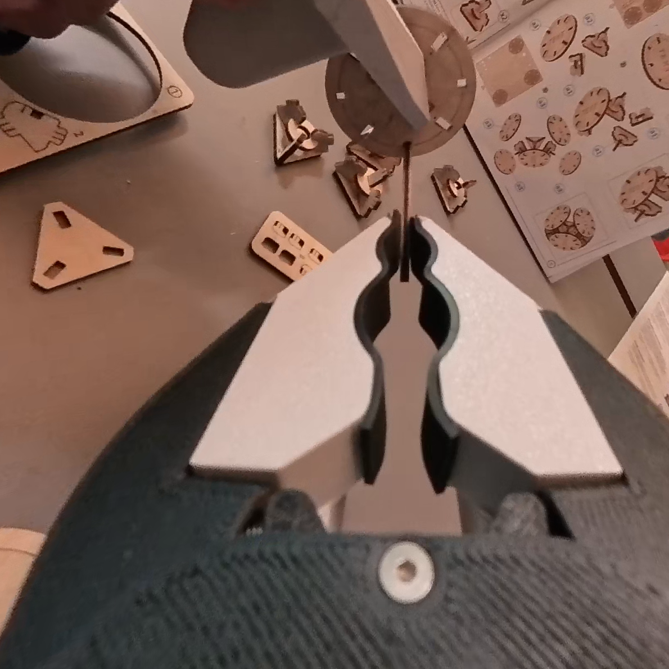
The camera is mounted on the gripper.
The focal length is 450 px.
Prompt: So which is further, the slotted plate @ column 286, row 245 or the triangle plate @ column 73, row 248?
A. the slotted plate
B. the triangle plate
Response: A

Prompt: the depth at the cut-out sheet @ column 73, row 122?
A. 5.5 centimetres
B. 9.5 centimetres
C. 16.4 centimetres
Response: C

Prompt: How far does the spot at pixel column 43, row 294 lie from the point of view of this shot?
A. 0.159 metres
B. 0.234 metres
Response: A

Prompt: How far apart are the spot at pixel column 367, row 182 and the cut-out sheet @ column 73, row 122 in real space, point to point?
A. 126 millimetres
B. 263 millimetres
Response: A

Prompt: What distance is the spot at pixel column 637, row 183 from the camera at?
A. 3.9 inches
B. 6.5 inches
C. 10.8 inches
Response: C

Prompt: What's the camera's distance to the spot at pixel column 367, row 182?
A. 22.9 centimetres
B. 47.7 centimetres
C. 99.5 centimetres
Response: A

